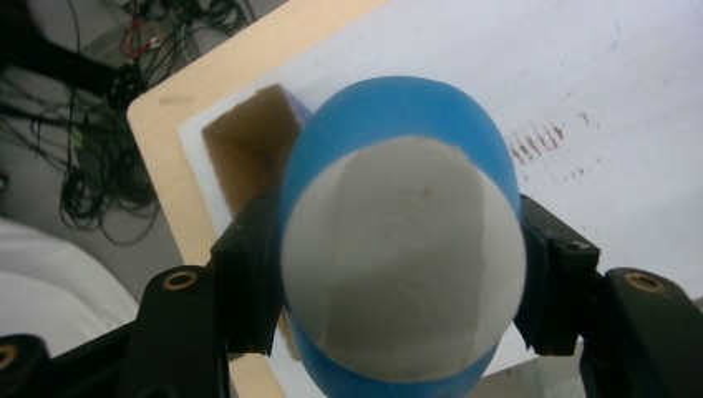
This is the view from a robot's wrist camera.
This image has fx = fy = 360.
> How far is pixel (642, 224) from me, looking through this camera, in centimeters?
Somewhere near 41.8 centimeters.
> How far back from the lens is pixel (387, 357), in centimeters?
Estimated at 7.0 centimeters.
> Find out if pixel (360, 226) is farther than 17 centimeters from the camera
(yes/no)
no
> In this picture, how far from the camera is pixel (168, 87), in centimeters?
Approximately 58.3 centimeters.
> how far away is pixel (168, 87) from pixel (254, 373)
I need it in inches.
18.4 inches
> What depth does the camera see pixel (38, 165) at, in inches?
It's about 57.4 inches away.
